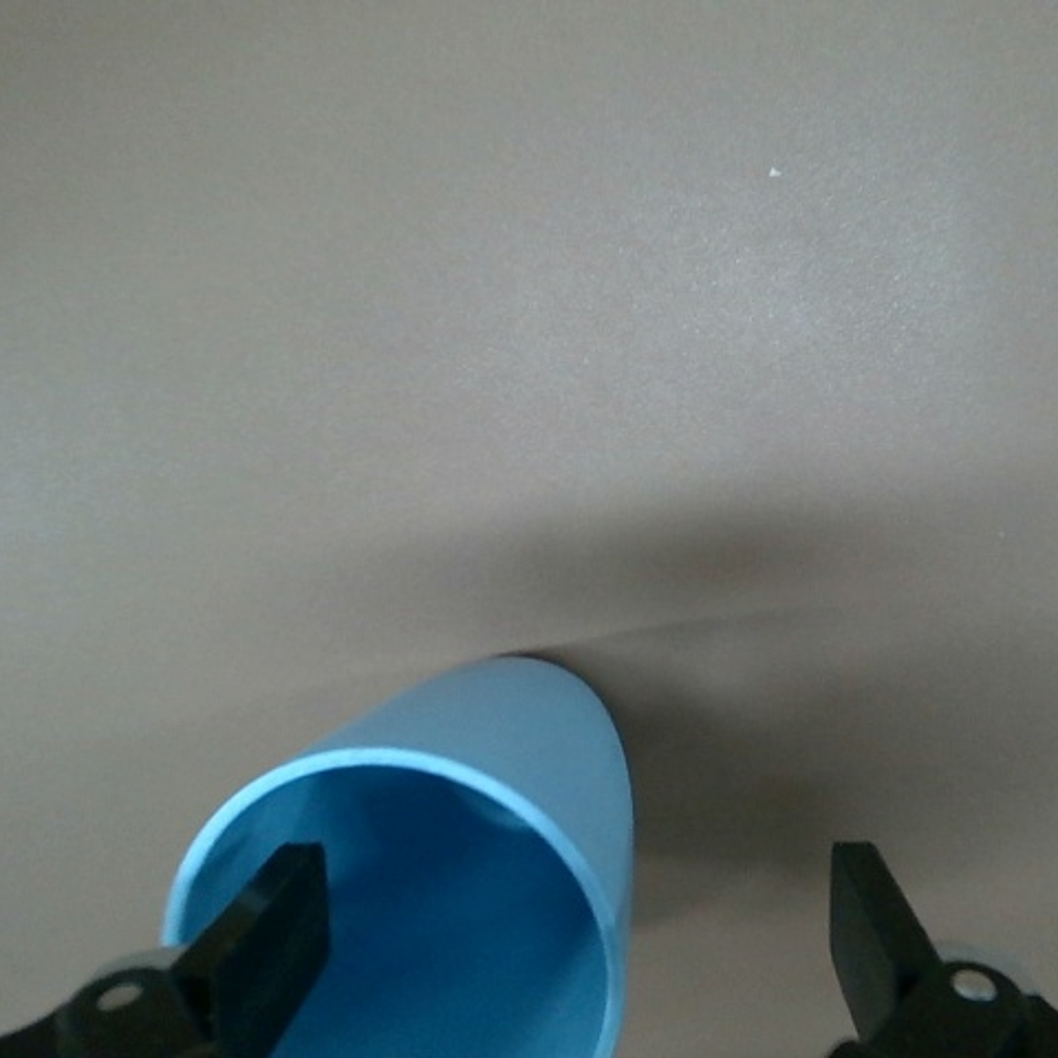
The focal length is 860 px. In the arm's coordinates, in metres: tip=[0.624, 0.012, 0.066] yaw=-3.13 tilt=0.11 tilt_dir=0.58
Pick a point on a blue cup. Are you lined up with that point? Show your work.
Blue cup: pixel (468, 810)
Where the gripper would land: (613, 752)
Error right in the picture ≈ -0.045 m
Error up in the picture ≈ -0.026 m
Picture right, in the arm's axes = (cos(yaw), sin(yaw)) = (cos(-3.13), sin(-3.13)) = (-1.000, -0.012)
Picture up, in the arm's axes = (-sin(yaw), cos(yaw)) = (0.012, -1.000)
Move = error right × picture right + error up × picture up = -0.045 × (-1.000, -0.012) + (-0.026) × (0.012, -1.000) = (0.045, 0.027) m
Target = tip + move = (0.624, 0.012) + (0.045, 0.027) = (0.669, 0.039) m
Distance to move = √(0.045² + 0.027²) = 0.052 m
Lined up (within 0.02 m)? 0.052 ≥ 0.02, so no
